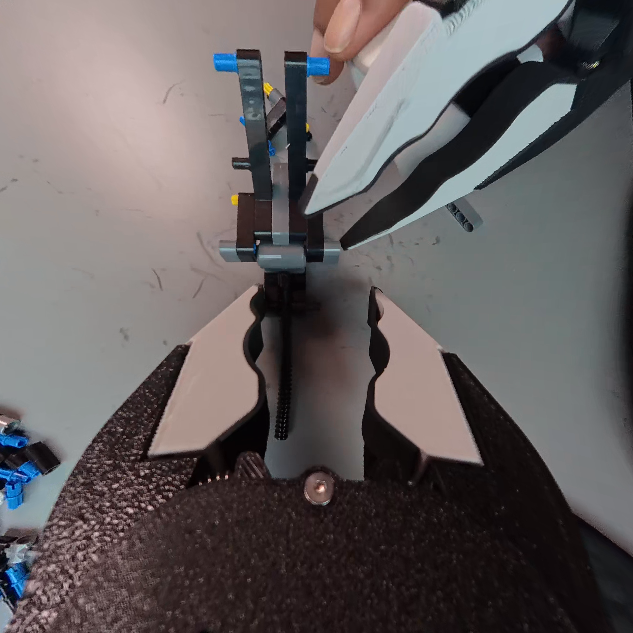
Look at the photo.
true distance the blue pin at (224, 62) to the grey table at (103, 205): 12.3 cm.
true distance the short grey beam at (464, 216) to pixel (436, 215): 1.7 cm.
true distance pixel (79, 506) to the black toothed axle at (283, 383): 9.9 cm.
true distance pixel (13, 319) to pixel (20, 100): 13.9 cm.
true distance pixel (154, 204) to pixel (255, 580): 18.6 cm.
